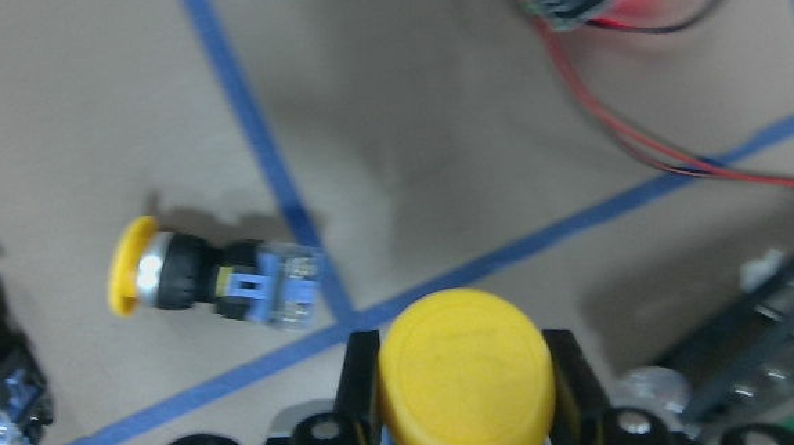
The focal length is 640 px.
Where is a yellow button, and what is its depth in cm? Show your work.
Location: (468, 393)
Endpoints: (381, 378), (552, 378)
Apparent span = 552 - 381 = 171 px
Real span: about 3.6 cm
Depth = focal length * real span / apparent span = 640 * 3.6 / 171 = 13.5 cm
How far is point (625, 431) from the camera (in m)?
0.11
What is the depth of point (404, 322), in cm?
14.4
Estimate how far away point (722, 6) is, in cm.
28.1
